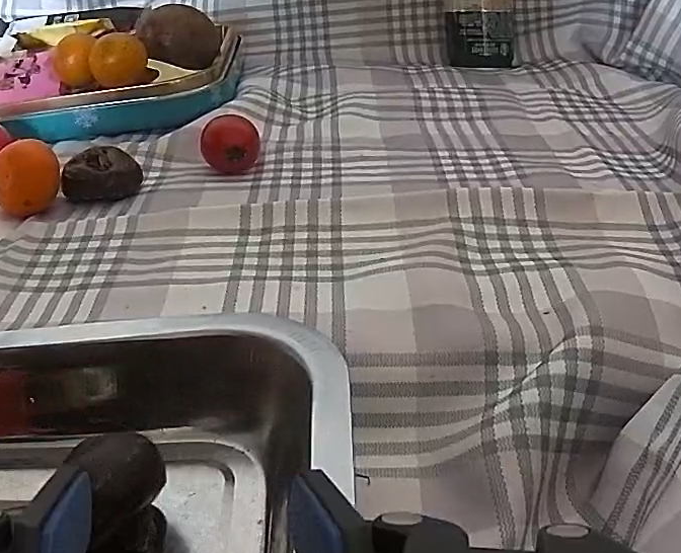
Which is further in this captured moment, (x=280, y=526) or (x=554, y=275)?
(x=554, y=275)

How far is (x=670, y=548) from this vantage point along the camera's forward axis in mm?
149

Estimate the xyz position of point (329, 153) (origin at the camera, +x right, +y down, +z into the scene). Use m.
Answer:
(-0.005, -0.069, 0.425)

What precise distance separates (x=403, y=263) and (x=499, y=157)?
13.3 centimetres

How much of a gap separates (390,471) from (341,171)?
0.685 feet

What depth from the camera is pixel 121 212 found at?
0.376 metres

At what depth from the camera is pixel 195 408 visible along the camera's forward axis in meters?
0.253

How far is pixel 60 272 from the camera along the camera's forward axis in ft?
1.064

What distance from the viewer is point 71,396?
253 millimetres

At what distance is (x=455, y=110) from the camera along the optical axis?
18.87 inches

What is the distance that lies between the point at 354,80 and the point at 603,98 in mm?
179

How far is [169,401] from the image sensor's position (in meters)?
0.253

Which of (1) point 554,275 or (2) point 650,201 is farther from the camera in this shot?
(2) point 650,201

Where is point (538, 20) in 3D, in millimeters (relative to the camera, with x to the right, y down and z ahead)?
(168, -206, 583)

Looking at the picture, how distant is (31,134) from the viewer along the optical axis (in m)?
0.463

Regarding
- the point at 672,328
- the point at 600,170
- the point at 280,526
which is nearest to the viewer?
the point at 280,526

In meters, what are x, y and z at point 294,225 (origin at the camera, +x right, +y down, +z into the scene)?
(-0.021, -0.024, 0.353)

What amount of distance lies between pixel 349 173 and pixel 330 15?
275mm

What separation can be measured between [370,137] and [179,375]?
23.6cm

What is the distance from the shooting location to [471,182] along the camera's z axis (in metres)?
0.386

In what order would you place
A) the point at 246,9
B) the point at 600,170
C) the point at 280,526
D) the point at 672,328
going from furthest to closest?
the point at 246,9 → the point at 600,170 → the point at 672,328 → the point at 280,526

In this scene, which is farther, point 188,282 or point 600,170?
point 600,170
